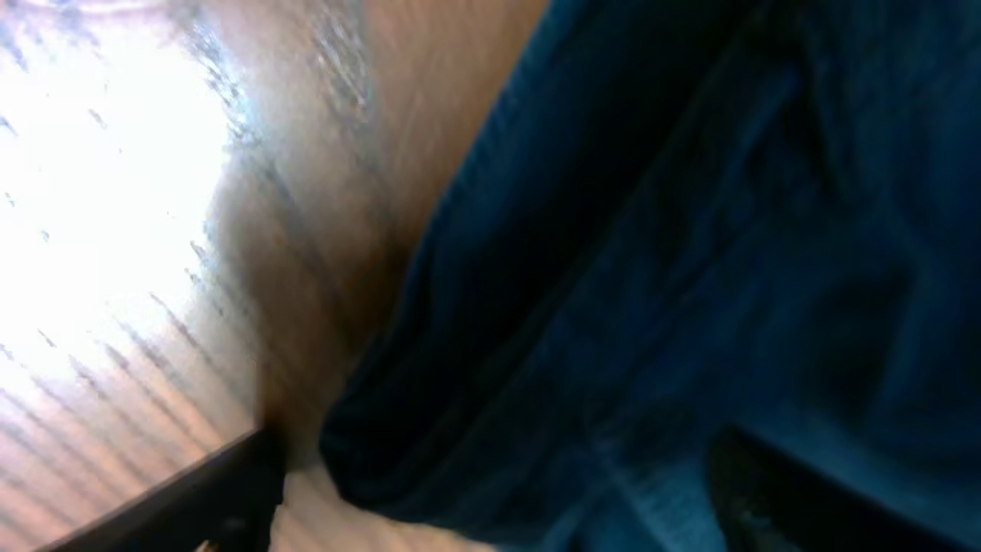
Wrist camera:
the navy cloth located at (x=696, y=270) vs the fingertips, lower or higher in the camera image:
Higher.
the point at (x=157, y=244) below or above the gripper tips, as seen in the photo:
Above.
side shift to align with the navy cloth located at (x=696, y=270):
Right by 3.7 centimeters.
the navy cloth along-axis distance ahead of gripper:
0.8 centimeters.
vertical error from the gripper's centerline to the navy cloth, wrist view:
Up by 3.5 centimeters.
